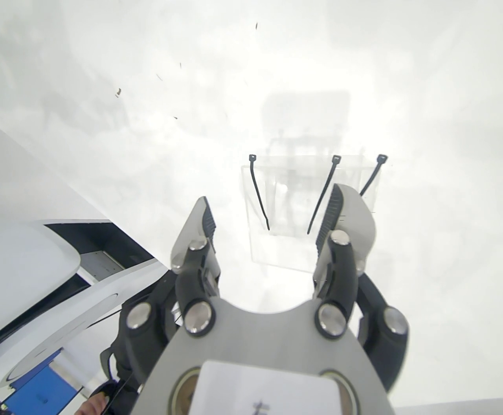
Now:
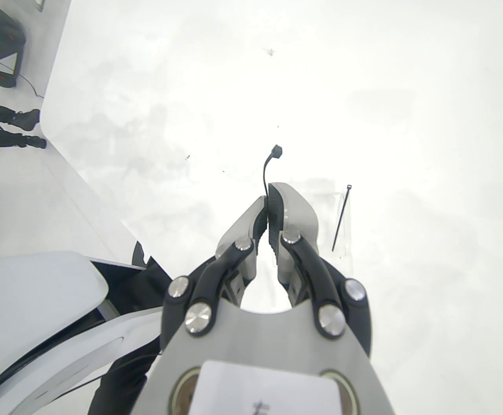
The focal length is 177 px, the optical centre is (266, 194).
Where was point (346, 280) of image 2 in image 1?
on the gripper
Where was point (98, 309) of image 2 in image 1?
[77, 275]
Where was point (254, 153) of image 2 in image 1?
[220, 86]
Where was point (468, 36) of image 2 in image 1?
out of view
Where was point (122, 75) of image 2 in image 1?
out of view
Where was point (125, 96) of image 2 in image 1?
out of view
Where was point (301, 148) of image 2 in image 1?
[301, 76]
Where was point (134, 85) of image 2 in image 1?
out of view
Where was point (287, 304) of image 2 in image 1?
[275, 283]
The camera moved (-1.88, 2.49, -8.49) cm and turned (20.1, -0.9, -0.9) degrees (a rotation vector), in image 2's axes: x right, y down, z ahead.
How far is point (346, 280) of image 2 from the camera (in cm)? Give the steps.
Same point in image 1: it moves with the camera, so can't triangulate
Depth by eye ≈ 7.4 cm
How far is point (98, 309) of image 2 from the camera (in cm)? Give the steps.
Same point in image 1: (77, 275)
Lens distortion: small
With the camera's turn undone = (77, 275) rotated by (-20.1, 0.9, 0.9) degrees = (31, 362)
Shift in x = 31 - 98 = -67 px
Pixels from centre = 31 - 266 = -235 px
Depth = (focal length × move right - pixels from centre × move ahead) / shift = (177 × (-1.88) - (-235) × (-8.49)) / (-67) = (-332.76 - 1995.15) / (-67) = -2327.91 / (-67) = 34.7 cm
